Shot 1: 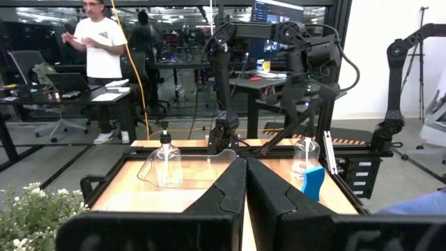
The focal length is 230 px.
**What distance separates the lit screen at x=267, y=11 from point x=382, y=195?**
1.65m

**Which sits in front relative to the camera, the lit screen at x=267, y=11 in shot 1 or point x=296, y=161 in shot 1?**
point x=296, y=161 in shot 1

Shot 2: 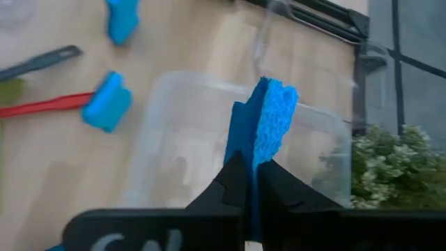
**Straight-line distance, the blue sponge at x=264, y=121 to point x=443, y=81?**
2.60m

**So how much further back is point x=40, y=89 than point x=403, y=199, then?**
0.08m

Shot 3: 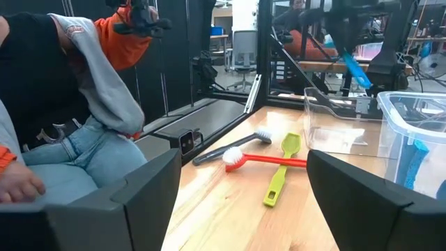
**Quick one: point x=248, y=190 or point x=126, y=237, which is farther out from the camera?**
point x=248, y=190

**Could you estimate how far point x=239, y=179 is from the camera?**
0.41m

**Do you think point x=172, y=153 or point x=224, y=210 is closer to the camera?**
point x=172, y=153

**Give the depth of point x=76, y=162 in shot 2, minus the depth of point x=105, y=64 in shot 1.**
-1.91m

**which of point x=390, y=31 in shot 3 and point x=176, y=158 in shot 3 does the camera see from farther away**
point x=390, y=31 in shot 3

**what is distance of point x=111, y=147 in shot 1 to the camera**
2.58m

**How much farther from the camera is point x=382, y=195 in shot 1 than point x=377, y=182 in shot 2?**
1.52m

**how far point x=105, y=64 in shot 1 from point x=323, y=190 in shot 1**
2.32m

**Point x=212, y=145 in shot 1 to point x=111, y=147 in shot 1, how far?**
2.15m

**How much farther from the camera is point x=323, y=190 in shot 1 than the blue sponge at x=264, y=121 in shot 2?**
0.58m

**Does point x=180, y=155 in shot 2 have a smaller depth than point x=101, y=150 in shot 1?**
yes

